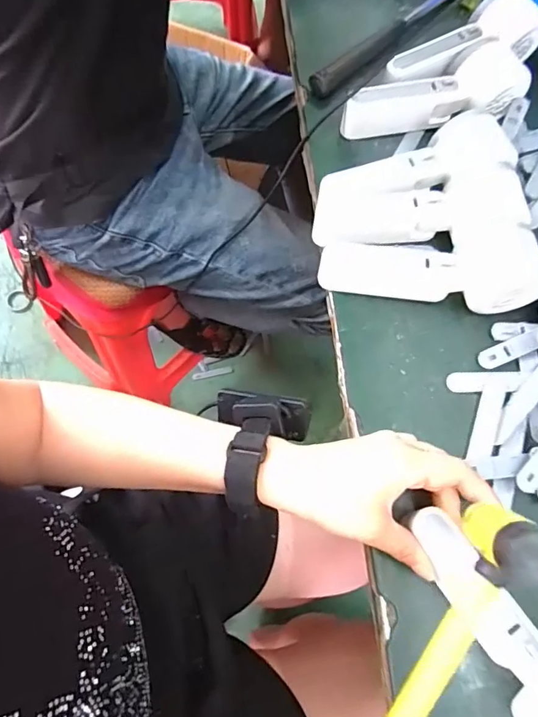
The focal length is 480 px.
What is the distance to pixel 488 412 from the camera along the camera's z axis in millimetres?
367

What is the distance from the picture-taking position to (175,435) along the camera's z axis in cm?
34.0

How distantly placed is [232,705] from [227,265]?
45.7 cm

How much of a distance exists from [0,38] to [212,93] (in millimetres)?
409

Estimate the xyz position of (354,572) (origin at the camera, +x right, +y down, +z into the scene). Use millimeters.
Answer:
(87, 221, 498)

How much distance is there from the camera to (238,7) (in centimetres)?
128.6

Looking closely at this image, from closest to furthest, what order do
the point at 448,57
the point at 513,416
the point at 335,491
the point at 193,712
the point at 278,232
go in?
1. the point at 335,491
2. the point at 513,416
3. the point at 193,712
4. the point at 448,57
5. the point at 278,232

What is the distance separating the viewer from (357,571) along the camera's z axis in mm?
494

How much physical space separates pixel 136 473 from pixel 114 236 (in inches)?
13.86

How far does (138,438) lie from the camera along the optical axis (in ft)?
1.108

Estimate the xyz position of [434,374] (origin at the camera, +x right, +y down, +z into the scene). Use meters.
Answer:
(0.129, 0.013, 0.379)

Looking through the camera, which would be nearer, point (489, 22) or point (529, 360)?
point (529, 360)

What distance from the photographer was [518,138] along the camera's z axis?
17.86 inches

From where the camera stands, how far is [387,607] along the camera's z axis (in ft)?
1.051

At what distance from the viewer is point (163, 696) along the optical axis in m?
0.414

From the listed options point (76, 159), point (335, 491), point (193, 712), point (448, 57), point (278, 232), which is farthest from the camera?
point (278, 232)

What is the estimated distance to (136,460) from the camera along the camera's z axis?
33.4cm

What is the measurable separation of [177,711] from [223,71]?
2.744 feet

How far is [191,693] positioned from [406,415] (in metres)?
0.307

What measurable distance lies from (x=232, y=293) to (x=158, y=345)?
58.2 cm

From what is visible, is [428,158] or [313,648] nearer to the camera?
[428,158]

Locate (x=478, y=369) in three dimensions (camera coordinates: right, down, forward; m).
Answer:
(0.164, 0.009, 0.381)

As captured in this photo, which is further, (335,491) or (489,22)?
(489,22)
